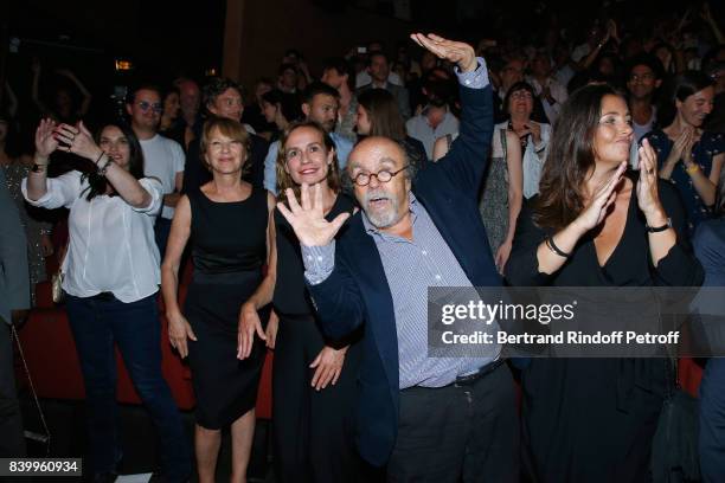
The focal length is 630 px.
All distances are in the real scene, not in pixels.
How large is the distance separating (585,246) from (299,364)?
47.7 inches

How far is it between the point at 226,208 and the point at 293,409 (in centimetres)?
98

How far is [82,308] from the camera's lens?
3123mm

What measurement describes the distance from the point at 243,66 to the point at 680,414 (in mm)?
8175

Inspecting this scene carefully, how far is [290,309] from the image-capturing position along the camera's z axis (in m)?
2.58

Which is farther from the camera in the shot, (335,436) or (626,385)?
(335,436)

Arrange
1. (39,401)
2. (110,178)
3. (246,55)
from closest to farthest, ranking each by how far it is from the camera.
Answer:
(110,178) < (39,401) < (246,55)

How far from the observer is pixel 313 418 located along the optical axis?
8.36 ft

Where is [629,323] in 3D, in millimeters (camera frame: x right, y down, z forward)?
(864, 266, 2043)

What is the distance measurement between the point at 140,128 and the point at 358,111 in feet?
4.78

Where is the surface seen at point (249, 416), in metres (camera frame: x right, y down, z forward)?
(-0.57, 0.87, 3.16)

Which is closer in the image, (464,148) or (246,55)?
(464,148)

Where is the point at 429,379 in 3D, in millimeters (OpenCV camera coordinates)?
(224, 462, 2111)

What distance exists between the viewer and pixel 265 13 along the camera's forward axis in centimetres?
941

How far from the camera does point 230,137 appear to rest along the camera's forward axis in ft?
9.87

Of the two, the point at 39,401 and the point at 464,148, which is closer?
the point at 464,148

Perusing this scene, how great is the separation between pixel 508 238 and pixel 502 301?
150cm

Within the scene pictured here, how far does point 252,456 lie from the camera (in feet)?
11.2

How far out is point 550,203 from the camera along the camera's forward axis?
7.12ft

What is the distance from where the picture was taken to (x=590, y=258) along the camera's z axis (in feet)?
6.82

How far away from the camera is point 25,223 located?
4.08m

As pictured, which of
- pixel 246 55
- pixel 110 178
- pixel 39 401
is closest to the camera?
pixel 110 178

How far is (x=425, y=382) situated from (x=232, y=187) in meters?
1.44
